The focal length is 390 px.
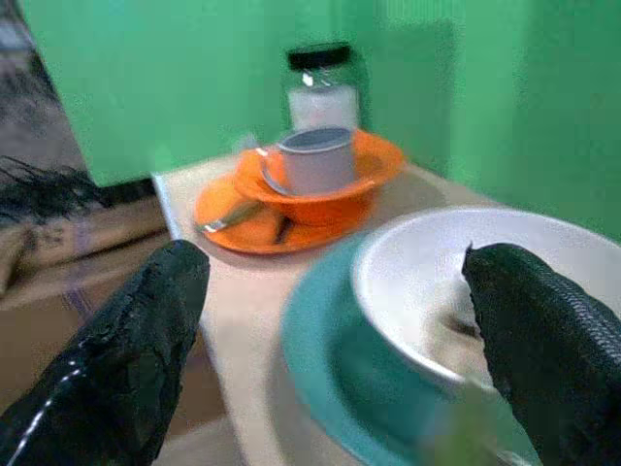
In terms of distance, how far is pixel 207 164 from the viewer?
60.6 centimetres

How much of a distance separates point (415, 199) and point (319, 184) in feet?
0.383

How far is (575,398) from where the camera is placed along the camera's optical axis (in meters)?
0.062

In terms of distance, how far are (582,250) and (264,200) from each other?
236mm

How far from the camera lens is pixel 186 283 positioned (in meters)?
0.086

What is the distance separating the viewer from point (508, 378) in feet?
0.268

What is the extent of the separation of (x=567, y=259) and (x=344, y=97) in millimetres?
384

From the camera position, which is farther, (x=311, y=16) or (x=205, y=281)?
(x=311, y=16)

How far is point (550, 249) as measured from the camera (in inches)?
9.11

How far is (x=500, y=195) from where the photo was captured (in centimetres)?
38.7

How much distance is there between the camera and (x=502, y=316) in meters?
0.083

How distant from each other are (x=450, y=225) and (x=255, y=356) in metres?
0.159

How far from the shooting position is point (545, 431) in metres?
0.070

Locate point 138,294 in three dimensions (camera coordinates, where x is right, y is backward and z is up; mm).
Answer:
(-30, -70, -11)

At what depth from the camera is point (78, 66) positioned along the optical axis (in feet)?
1.737

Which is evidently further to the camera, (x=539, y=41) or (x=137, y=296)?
(x=539, y=41)

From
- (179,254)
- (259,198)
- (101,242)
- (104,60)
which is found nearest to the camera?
(179,254)

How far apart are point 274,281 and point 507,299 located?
0.267m

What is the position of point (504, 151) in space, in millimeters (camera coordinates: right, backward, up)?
(184, -369, 74)

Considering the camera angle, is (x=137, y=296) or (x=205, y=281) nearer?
(x=137, y=296)

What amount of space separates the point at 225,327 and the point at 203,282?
8.36 inches

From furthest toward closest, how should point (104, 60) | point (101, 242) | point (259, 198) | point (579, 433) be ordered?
point (101, 242) > point (104, 60) > point (259, 198) > point (579, 433)

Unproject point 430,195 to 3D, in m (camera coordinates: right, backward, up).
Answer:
(0.131, -0.425, 0.037)
